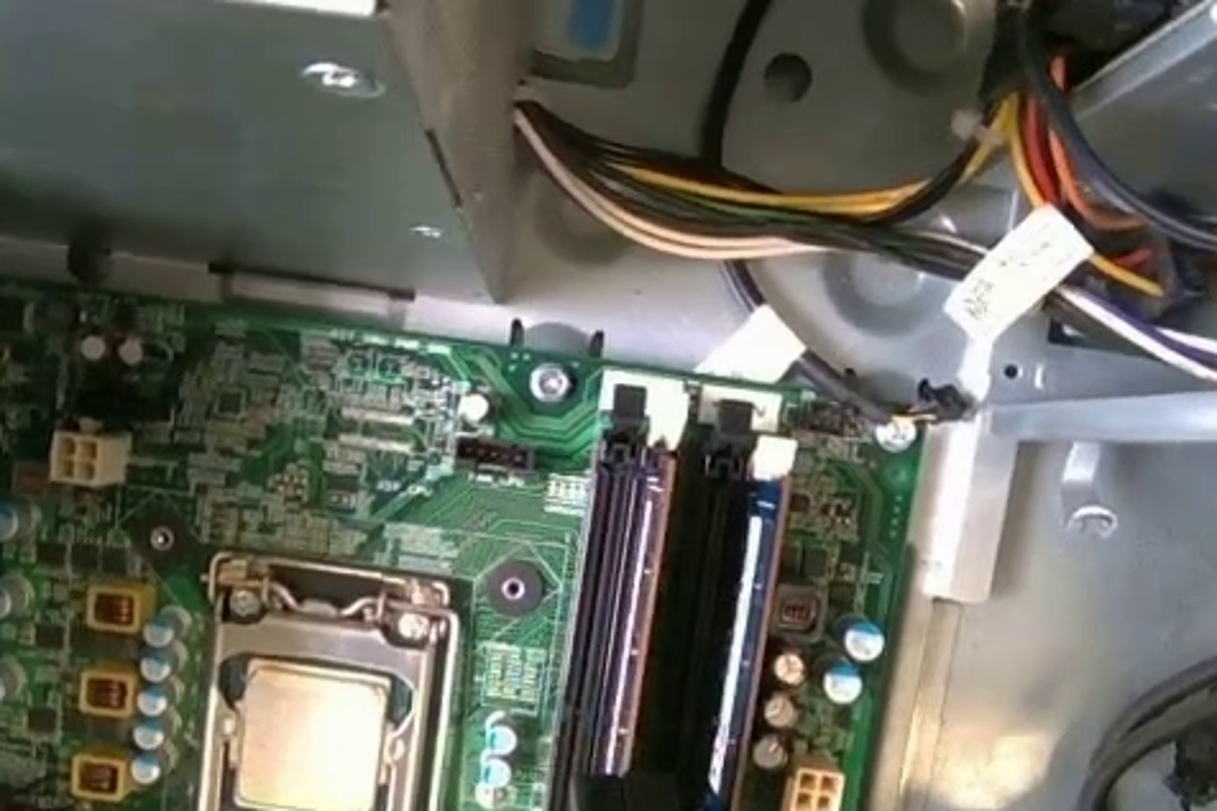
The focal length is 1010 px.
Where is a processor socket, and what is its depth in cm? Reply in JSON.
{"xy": [333, 658], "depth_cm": 21.0}
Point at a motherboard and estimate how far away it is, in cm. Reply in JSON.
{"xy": [210, 615], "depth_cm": 21.3}
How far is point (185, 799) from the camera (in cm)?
21.8
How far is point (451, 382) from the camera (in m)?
0.209
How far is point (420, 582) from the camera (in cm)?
21.0
